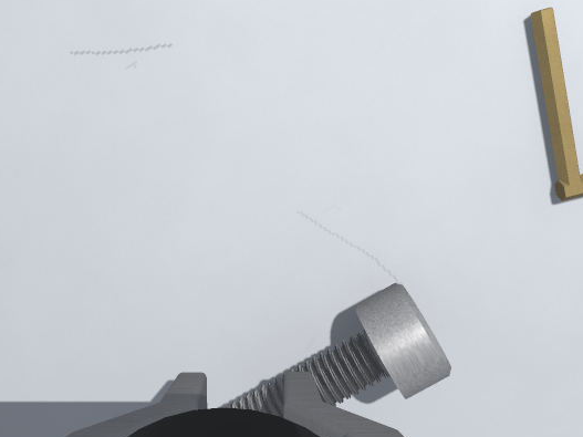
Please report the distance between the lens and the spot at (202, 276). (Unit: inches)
6.7 in
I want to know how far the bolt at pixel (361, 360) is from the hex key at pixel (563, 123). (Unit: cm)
9.2 cm
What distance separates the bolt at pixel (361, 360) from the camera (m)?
0.156 m
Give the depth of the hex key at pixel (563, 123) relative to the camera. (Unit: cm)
15.9 cm
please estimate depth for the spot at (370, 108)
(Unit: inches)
6.4 in
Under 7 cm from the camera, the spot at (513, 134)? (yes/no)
no
